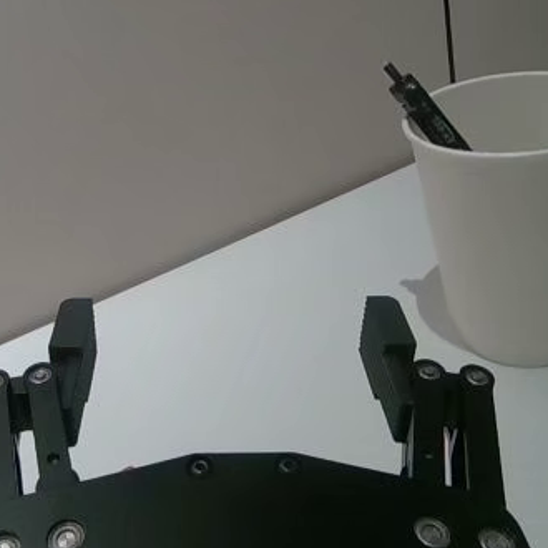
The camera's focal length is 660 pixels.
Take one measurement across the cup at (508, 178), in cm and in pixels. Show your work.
True span: about 13.1 cm
Edge pixels: (476, 351), (529, 72)
Apparent span = sqrt((529 - 476)^2 + (351 - 72)^2) = 284 px
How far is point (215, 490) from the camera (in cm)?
11.0
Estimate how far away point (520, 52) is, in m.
0.51
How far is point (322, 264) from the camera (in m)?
0.40
